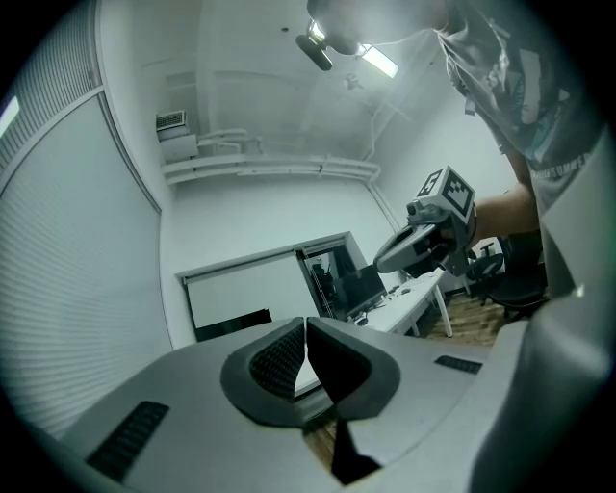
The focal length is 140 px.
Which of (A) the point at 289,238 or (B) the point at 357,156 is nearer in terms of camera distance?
(A) the point at 289,238

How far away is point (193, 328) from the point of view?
1156 mm

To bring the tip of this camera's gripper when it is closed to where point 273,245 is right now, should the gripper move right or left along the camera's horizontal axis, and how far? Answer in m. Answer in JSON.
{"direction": "left", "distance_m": 0.389}

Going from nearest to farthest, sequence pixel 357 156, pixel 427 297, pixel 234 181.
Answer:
pixel 234 181 < pixel 427 297 < pixel 357 156

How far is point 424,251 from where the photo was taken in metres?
0.17

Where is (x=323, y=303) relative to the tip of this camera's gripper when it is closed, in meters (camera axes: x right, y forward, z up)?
(0.193, 1.619, -0.656)

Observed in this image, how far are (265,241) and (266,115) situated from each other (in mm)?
1874

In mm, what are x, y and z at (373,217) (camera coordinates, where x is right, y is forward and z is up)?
(1188, 2445, 535)

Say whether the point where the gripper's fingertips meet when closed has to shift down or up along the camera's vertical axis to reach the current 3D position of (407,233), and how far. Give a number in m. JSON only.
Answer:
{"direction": "up", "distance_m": 0.076}

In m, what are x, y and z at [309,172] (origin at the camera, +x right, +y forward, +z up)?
(0.027, 2.077, 1.134)

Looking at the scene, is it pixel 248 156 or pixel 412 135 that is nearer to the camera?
pixel 248 156

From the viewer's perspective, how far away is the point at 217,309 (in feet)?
4.16

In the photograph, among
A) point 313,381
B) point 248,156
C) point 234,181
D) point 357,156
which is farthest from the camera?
point 357,156

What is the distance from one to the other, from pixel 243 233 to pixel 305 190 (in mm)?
1176

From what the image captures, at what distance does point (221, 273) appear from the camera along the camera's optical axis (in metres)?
1.43

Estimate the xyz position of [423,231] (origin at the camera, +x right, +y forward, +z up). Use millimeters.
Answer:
(161, 169, 21)

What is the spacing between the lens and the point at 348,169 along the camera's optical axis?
233.4 centimetres

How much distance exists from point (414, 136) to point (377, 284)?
8.711ft

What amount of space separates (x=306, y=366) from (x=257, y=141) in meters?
2.40

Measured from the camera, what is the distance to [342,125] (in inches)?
84.89

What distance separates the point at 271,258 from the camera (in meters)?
1.69

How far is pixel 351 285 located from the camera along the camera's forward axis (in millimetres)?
1442

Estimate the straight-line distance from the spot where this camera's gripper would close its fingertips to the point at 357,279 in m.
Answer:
1.51

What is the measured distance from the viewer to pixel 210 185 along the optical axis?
1664mm

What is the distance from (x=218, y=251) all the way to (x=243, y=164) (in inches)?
44.40

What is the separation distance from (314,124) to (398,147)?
5.401 ft

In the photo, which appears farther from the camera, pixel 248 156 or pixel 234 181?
pixel 234 181
